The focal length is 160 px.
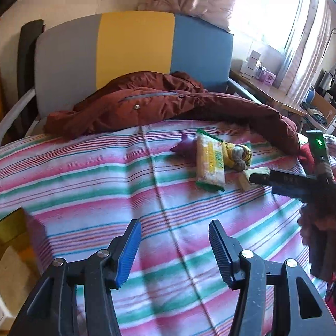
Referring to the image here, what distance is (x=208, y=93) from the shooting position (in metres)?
0.367

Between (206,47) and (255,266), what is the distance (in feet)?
3.106

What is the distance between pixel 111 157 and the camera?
27.2cm

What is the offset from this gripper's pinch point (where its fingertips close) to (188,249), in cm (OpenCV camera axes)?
(2.0, 5.9, 5.6)

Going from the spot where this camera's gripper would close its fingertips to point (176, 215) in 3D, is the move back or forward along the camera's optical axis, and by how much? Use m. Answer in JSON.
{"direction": "forward", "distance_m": 0.087}

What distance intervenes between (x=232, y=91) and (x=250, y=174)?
77.0 centimetres

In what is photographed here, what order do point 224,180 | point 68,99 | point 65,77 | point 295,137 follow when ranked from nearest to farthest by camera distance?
point 224,180, point 295,137, point 65,77, point 68,99

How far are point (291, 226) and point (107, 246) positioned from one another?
32.4 centimetres

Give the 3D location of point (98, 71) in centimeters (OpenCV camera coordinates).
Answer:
(-33.9, -47.9, 62.4)

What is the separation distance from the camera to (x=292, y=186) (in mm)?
157

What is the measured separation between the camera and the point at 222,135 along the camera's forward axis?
14.11 inches

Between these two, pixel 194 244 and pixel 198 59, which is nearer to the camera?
pixel 194 244

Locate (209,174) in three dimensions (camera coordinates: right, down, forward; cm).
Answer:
(6.5, 0.9, 24.1)

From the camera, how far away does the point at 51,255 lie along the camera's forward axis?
147mm

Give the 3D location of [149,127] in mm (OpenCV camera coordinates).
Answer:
(-40, -88, 337)

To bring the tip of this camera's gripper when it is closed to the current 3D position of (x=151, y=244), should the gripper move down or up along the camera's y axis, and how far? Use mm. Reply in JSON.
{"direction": "down", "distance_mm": 51}

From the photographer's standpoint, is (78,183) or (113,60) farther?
(113,60)

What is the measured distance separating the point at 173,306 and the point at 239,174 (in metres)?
0.255

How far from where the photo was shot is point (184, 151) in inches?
10.94

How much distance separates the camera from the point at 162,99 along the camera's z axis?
0.328 m

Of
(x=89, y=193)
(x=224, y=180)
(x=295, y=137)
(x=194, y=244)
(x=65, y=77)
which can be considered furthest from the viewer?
(x=65, y=77)

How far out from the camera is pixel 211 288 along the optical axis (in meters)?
0.150

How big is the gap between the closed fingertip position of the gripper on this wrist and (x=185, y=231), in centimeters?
8.5

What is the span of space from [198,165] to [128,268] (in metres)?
0.198

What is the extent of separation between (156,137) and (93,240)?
0.221 metres

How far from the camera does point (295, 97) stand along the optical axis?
40.28 inches

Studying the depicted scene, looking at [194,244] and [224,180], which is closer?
[194,244]
